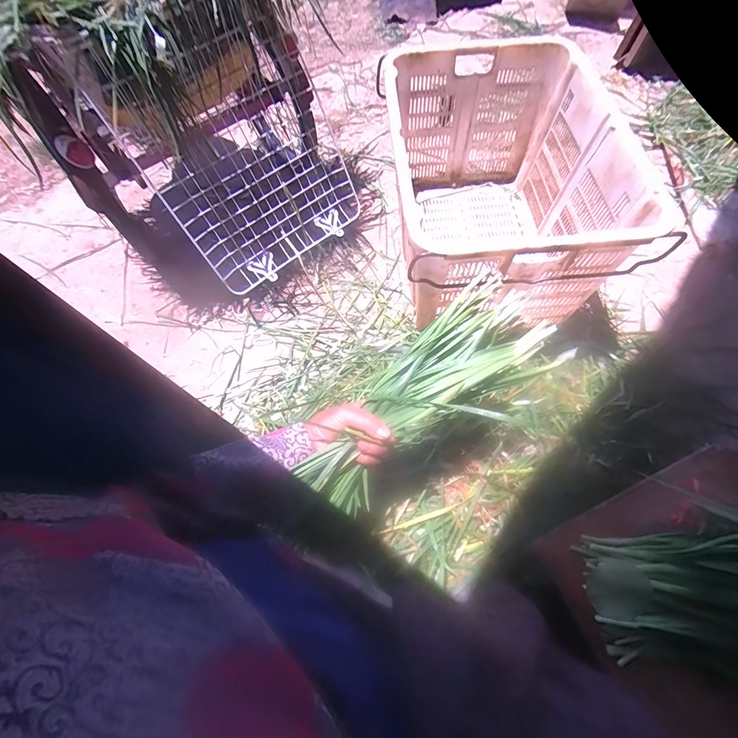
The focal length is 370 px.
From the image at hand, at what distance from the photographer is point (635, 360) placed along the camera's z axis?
950mm

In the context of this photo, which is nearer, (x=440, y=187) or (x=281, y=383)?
(x=281, y=383)

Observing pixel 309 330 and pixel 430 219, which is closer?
pixel 309 330

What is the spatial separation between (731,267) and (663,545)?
39.78 inches

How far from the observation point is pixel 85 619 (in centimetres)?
17.2

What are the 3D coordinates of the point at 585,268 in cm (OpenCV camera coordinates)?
(43.9, -20.5, 74.0)

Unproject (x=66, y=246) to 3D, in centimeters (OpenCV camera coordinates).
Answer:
(-95.9, -39.0, 115.7)

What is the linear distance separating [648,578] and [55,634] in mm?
578

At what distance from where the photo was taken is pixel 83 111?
0.82m

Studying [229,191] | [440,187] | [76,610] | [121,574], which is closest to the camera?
[76,610]

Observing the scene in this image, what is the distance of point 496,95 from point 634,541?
118.4cm

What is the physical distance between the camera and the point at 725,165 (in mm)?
1234

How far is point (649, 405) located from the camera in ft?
2.83

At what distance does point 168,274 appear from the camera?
3.583 ft

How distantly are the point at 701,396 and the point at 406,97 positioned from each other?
1077mm

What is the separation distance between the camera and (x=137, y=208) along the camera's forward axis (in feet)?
4.04

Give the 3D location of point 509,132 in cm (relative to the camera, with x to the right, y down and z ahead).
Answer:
(44.7, -75.2, 115.9)

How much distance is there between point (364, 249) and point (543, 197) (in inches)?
21.93

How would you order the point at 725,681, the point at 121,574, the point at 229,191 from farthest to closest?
the point at 229,191, the point at 725,681, the point at 121,574

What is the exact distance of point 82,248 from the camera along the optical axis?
1.13m

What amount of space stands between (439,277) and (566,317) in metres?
0.42

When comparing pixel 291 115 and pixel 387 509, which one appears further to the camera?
pixel 291 115

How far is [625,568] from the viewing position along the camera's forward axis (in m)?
0.46
